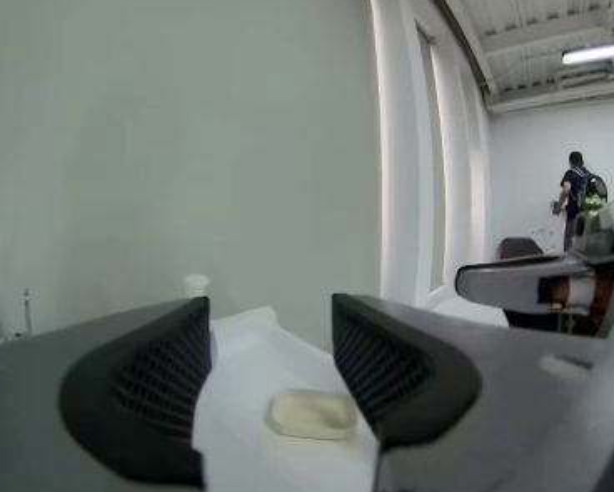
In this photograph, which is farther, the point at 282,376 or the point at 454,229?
the point at 454,229

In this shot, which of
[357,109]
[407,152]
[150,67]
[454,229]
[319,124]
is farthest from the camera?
[454,229]

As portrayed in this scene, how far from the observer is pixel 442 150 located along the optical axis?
1.735 meters

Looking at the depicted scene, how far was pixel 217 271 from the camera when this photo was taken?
60.0 cm

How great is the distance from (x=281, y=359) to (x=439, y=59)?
2399 millimetres

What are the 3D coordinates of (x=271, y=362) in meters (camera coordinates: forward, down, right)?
(0.442, 0.207, -0.058)

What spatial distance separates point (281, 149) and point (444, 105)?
1.759 m

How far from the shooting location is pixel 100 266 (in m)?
0.409

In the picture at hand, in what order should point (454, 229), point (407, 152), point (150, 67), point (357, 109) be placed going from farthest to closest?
point (454, 229)
point (407, 152)
point (357, 109)
point (150, 67)

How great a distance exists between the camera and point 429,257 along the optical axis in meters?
1.198

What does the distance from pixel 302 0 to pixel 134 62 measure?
0.715 metres

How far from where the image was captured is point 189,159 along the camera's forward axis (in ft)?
1.644

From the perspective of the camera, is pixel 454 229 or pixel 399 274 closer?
pixel 399 274

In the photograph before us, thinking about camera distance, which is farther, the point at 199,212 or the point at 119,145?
the point at 199,212

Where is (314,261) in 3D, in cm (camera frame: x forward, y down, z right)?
(84.6, 5.0, 2.5)

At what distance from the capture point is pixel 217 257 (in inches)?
23.44

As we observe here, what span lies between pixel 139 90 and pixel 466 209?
2.065m

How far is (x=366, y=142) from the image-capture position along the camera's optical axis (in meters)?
1.000

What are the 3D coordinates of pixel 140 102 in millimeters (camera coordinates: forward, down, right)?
(396, -287, -349)

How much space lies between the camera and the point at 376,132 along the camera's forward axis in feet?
3.465

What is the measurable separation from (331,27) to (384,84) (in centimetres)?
40.8

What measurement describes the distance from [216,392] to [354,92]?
3.534ft

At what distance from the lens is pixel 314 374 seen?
0.414m
